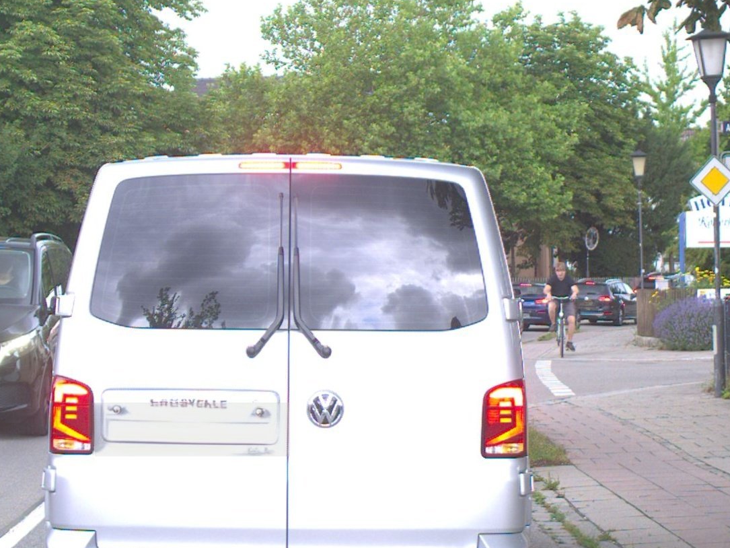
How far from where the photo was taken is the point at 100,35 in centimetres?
5587

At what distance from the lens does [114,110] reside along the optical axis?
2201 inches

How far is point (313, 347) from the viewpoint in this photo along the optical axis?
831 cm

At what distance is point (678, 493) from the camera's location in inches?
626

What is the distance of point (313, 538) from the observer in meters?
8.26

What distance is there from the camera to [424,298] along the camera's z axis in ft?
27.2

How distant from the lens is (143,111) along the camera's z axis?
5594 centimetres

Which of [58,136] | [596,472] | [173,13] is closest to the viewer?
[596,472]

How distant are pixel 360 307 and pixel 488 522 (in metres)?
0.90

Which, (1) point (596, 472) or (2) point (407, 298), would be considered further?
(1) point (596, 472)

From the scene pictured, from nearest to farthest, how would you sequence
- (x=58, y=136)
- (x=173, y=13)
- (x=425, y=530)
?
1. (x=425, y=530)
2. (x=58, y=136)
3. (x=173, y=13)

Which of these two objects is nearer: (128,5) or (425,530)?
(425,530)

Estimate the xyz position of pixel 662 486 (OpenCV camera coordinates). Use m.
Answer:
(2.11, 1.50, 16.42)

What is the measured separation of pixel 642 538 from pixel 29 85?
138 ft

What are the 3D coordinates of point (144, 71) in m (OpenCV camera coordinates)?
(-5.35, -4.88, 55.87)

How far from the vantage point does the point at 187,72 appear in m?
60.1

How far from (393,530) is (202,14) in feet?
174

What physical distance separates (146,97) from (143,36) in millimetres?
1574

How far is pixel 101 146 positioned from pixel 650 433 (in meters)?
36.5

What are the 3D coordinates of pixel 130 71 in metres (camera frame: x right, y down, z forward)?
(-5.79, -4.96, 56.77)

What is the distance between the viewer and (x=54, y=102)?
53.7m

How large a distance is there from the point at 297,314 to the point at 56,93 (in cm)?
4683

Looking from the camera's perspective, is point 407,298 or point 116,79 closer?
point 407,298
